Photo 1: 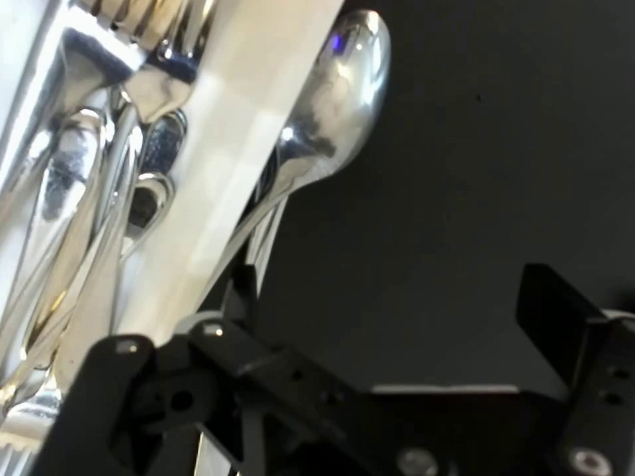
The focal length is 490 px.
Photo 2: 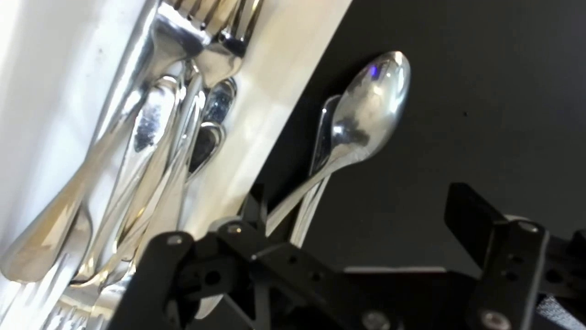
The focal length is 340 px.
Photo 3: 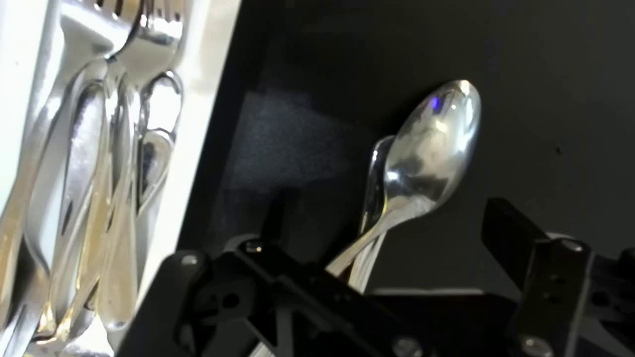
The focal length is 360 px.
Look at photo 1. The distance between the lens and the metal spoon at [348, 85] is one hundred eighty-three millimetres.
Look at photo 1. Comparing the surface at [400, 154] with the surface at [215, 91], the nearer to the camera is the surface at [215, 91].
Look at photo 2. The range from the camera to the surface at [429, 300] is eighty-five millimetres.
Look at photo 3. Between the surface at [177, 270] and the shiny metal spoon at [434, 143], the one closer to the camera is the surface at [177, 270].
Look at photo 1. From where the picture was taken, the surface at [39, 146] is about one hundred fifty-nine millimetres away.
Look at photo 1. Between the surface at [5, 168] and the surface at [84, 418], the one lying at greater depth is the surface at [5, 168].
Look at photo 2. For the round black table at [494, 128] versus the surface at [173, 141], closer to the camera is the surface at [173, 141].
